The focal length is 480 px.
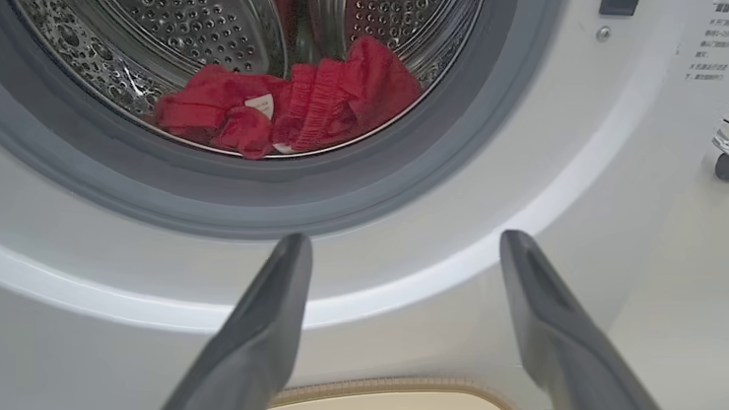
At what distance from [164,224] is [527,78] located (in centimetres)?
23.0

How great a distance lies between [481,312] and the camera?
0.370m

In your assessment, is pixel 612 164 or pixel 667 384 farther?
pixel 667 384

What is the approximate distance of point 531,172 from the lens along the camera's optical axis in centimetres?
29.8

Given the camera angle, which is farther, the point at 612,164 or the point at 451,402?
the point at 451,402

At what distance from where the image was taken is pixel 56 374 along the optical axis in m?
0.367

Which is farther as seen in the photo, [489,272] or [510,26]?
[489,272]

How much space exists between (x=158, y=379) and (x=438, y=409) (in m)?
0.227

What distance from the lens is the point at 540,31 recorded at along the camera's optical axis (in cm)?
23.6

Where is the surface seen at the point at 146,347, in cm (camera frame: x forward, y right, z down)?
(35.5, -15.6, 10.2)

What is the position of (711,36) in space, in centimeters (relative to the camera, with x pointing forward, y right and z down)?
(23.4, 18.2, -8.8)

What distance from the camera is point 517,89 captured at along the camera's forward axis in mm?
260

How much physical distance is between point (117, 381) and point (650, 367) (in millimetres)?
640

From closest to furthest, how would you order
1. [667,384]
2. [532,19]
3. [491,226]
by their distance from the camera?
[532,19]
[491,226]
[667,384]

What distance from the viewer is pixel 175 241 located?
308 mm

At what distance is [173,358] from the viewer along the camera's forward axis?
0.363m

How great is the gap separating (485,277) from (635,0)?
0.648 feet

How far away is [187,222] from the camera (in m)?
0.302

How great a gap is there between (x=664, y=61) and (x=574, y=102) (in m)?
0.051

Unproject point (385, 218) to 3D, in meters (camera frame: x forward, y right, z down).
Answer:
(0.313, 0.014, 0.009)

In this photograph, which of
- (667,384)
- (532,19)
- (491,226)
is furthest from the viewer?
(667,384)

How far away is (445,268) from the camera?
1.102 ft

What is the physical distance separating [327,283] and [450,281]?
0.088m
